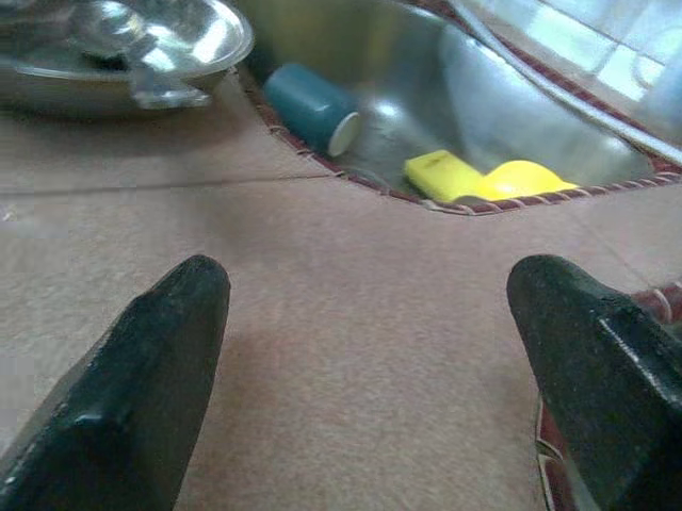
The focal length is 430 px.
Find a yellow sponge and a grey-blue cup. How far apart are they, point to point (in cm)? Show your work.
Yellow sponge: pixel (439, 172), depth ≈ 46.7 cm
Grey-blue cup: pixel (315, 109), depth ≈ 43.4 cm
Difference in the image plane ≈ 14.5 cm
Depth difference = 46.7 − 43.4 = 3.3 cm
Distance = √(difference in the image plane² + depth difference²) = √(14.5² + 3.3²) = 14.9 cm
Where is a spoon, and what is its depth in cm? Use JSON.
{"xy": [108, 29], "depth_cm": 19.8}
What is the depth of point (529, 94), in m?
0.421
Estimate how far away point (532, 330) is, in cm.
9.0
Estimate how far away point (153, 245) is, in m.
0.136
